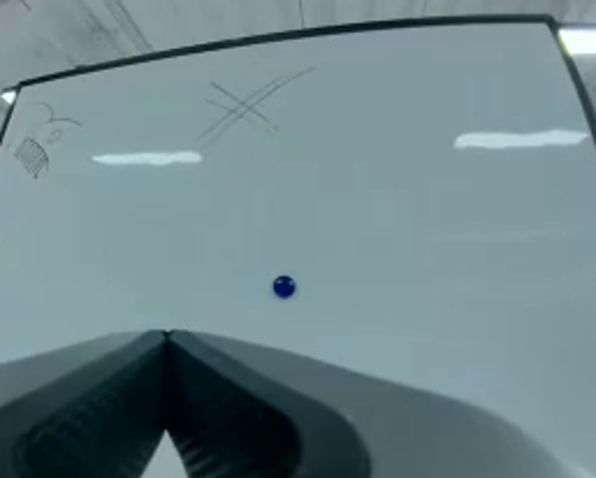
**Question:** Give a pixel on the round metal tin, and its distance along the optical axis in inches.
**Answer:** I'd need a view that shows the round metal tin, and this one doesn't.

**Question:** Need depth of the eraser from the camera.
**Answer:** I can't spot any eraser.

**Question:** please estimate depth for the small round blue magnet
**Answer:** 19.5 inches

